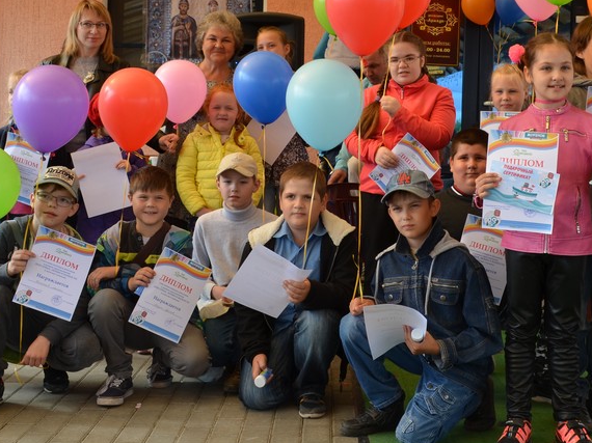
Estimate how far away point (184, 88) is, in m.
4.89
